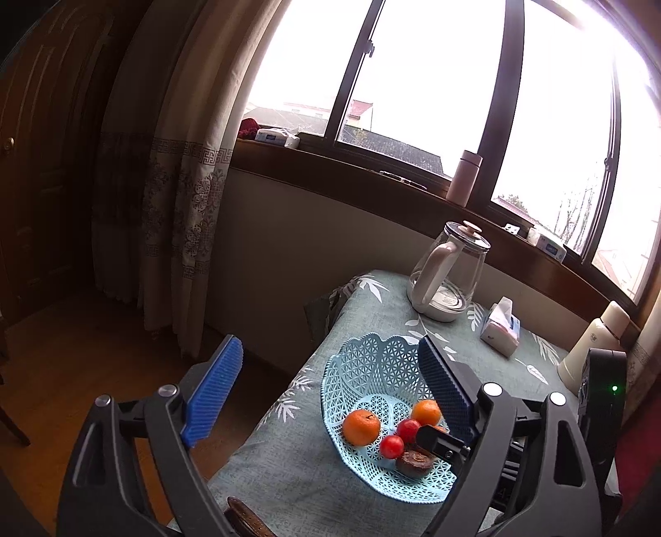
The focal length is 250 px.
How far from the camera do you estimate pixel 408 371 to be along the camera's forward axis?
12.38 inches

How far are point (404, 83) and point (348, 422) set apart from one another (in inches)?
37.51

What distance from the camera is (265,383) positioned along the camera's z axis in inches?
39.66

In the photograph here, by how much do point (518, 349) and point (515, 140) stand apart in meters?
0.68

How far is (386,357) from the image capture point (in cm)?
31.3

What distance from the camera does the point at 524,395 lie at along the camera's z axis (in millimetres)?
334

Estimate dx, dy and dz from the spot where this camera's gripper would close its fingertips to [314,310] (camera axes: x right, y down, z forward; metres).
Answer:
(-0.039, 0.077, 0.582)

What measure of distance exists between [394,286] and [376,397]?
12.81 inches

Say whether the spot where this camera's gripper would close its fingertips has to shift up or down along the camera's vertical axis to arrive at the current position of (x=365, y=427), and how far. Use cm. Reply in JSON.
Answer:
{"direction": "down", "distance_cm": 11.4}

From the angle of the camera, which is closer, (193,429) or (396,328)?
(193,429)

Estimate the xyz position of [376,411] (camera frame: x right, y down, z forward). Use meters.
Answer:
(0.057, 0.165, 0.265)

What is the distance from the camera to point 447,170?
0.74 meters

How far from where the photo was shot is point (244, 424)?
81.4 centimetres

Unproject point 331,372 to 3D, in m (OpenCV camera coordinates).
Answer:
(0.003, 0.101, 0.240)

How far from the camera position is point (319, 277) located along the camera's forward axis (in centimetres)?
82.6

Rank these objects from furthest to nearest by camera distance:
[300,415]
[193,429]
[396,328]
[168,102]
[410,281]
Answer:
1. [168,102]
2. [410,281]
3. [396,328]
4. [300,415]
5. [193,429]

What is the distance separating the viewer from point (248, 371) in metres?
1.03

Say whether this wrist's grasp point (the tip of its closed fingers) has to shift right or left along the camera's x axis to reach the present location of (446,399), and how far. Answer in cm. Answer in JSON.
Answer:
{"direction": "right", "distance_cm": 4.7}

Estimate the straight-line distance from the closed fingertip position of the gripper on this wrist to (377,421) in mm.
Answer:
150

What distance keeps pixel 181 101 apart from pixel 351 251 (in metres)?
0.79

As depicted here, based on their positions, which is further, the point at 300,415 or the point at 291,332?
the point at 291,332

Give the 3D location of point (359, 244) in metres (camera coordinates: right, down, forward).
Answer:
(0.092, -0.080, 0.750)

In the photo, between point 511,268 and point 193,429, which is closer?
point 193,429

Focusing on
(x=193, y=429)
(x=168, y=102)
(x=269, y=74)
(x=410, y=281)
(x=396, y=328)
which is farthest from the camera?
(x=269, y=74)

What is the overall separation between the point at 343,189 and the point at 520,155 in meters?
0.65

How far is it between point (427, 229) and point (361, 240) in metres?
0.20

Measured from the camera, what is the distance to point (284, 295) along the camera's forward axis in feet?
2.94
